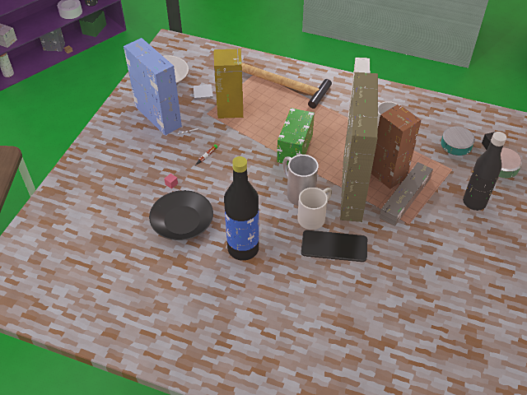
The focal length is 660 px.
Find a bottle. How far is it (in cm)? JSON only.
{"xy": [241, 214], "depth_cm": 142.9}
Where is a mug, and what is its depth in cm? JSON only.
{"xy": [300, 182], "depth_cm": 160.0}
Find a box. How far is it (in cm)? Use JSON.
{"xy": [394, 145], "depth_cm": 159.6}
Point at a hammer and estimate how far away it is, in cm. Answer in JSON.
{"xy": [291, 84], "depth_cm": 193.7}
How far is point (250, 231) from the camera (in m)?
1.49
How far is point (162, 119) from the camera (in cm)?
178.5
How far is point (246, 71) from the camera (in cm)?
198.5
